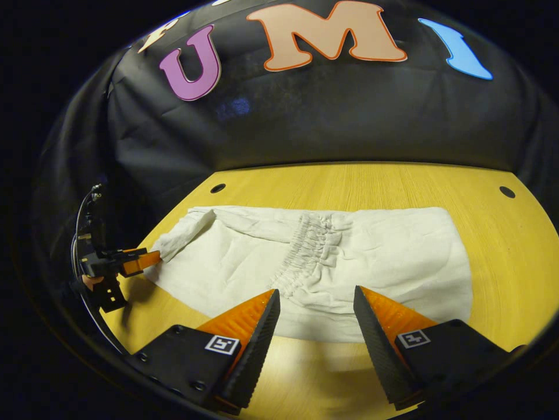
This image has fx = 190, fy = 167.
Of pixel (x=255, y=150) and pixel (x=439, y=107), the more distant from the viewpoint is pixel (x=255, y=150).
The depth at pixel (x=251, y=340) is 7.6 centimeters.
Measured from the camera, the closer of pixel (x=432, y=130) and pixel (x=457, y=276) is pixel (x=457, y=276).
